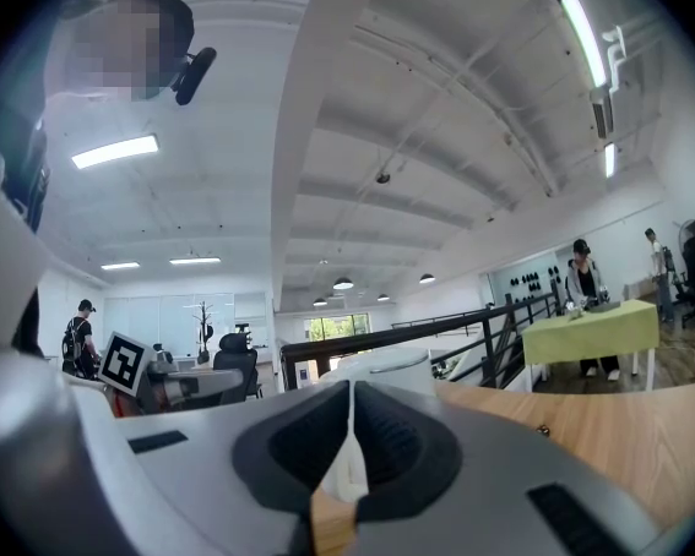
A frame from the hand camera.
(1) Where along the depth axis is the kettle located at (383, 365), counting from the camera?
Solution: 0.7 feet.
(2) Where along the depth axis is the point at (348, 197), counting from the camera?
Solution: 12.7 feet.
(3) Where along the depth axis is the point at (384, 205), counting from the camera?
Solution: 13.9 feet.
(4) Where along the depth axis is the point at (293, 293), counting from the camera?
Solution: 21.9 feet.
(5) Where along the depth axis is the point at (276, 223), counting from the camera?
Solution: 6.1 feet.
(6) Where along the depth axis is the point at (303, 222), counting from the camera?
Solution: 15.2 feet.
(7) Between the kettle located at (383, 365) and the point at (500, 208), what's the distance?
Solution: Looks like 20.9 feet.
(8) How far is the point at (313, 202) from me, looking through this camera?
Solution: I'd say 13.1 feet.
